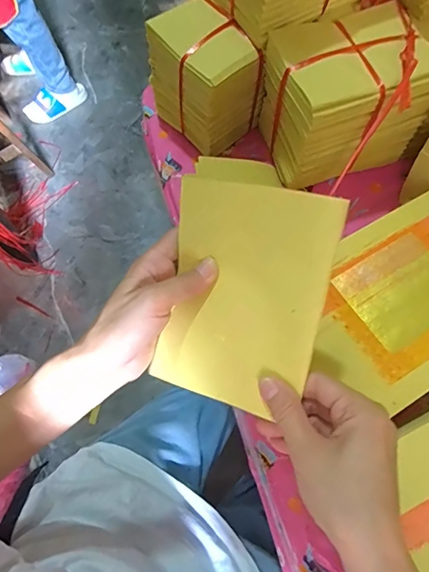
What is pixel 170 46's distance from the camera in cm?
49.0

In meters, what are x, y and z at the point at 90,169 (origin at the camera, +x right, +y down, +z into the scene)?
(-0.441, -0.418, 1.523)

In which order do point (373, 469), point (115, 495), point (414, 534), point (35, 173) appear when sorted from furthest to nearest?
point (35, 173) > point (115, 495) > point (414, 534) > point (373, 469)

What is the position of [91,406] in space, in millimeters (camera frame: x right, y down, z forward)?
(-94, 92, 331)

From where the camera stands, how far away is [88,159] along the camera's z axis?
1533 mm

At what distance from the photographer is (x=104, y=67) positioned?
1.70 meters

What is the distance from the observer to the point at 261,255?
0.30m

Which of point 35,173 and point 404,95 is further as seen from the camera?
point 35,173

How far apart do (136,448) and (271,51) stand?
53.8cm

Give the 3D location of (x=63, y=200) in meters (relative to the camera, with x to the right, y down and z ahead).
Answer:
(-0.515, -0.292, 1.465)

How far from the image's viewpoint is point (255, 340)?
312mm

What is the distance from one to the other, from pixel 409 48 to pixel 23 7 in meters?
1.27

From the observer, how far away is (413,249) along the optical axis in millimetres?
443

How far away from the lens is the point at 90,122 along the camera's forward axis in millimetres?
1558

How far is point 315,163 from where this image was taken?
512 mm

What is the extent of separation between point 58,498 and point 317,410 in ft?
1.26

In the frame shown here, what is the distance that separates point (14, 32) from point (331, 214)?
1.46 metres

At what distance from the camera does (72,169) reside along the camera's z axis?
152.5 cm

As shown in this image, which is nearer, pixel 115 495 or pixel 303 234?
pixel 303 234

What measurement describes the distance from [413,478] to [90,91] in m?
1.66

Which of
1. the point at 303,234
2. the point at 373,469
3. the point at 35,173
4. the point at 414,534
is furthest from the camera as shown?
the point at 35,173

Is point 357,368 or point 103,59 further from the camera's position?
point 103,59

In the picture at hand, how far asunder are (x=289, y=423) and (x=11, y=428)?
0.650ft
